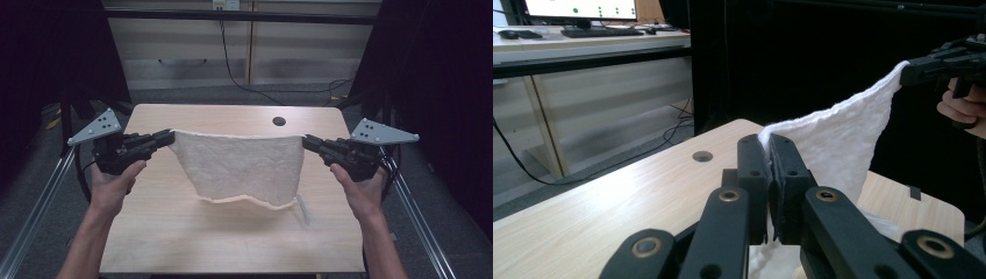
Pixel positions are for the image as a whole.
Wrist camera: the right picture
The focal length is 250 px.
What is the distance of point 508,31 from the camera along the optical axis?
119.8 centimetres

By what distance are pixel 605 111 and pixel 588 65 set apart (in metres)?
0.55

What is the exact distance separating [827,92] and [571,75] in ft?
4.31

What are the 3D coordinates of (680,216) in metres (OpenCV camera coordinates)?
(-0.103, 0.135, 0.443)

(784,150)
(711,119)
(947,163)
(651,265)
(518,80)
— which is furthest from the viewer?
(711,119)

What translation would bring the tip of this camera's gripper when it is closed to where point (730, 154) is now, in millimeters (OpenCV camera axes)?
(-32, 28, 517)

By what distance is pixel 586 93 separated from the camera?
1409mm

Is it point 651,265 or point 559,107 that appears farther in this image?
point 559,107

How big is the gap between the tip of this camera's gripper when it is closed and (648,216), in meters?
0.39

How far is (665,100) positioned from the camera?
6.221 ft

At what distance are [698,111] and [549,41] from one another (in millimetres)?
824

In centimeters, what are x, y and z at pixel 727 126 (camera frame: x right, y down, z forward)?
(-3.7, -4.1, 76.4)

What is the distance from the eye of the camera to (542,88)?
1227 millimetres

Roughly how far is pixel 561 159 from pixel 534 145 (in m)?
0.16

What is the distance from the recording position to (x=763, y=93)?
4.712 feet

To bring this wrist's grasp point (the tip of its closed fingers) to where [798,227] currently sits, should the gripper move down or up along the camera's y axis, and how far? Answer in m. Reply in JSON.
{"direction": "down", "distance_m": 0.019}

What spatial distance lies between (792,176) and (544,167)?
1840 mm

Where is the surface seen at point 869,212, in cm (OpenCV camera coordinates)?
(25.4, 14.1, 48.8)

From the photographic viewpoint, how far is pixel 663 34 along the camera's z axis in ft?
5.41

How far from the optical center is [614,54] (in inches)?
45.55

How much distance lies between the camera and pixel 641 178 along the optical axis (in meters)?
0.52

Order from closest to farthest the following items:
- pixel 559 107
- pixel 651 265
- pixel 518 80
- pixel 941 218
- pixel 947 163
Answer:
pixel 651 265
pixel 941 218
pixel 947 163
pixel 518 80
pixel 559 107

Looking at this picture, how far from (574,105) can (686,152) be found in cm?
111.1

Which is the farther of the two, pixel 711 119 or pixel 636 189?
pixel 711 119

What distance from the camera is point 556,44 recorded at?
115.0 centimetres

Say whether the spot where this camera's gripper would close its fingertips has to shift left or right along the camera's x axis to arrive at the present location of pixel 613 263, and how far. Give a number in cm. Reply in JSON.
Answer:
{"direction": "left", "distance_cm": 3.6}

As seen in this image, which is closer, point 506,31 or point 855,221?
point 855,221
